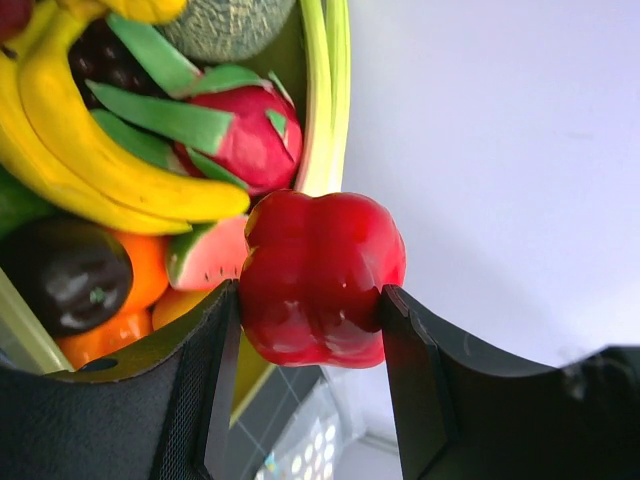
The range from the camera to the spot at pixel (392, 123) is 39.3 cm.
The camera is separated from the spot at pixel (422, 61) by 34.2 cm.
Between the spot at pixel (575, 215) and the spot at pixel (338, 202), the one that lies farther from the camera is the spot at pixel (575, 215).
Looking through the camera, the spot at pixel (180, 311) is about 31.6 cm away.
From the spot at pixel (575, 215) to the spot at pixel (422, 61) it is 21.0 cm.
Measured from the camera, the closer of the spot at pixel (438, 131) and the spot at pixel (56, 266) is the spot at pixel (56, 266).
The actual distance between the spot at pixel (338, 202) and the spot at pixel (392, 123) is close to 28.0 cm.
